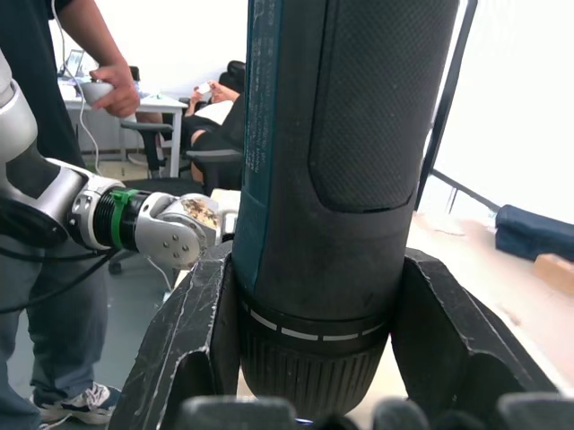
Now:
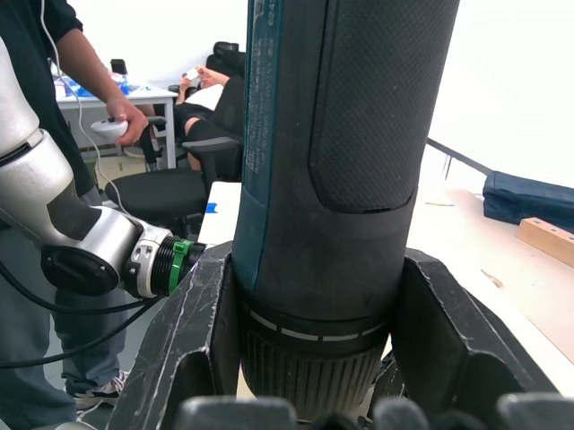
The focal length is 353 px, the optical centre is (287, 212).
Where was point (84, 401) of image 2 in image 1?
[51, 414]
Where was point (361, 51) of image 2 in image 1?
on the gripper
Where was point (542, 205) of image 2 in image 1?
[558, 242]
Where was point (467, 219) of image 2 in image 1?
[479, 250]
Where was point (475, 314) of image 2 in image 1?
on the gripper
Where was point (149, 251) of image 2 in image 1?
moved
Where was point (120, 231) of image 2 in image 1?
moved
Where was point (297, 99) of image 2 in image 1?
on the gripper
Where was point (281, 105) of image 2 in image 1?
on the gripper
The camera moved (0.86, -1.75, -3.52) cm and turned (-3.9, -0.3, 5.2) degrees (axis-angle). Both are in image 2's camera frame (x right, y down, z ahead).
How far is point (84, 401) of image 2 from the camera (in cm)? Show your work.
In image 1: (51, 414)
Lens distortion: small
With the camera's turn undone = (51, 414) rotated by (3.9, 0.3, -5.2) degrees = (80, 402)
Parallax in x = 80 − 84 = -4 px, too small to triangulate
Depth by eye ≈ 96.6 cm
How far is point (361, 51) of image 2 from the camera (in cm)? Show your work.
In image 1: it moves with the camera, so can't triangulate
Depth by eye ≈ 5.5 cm
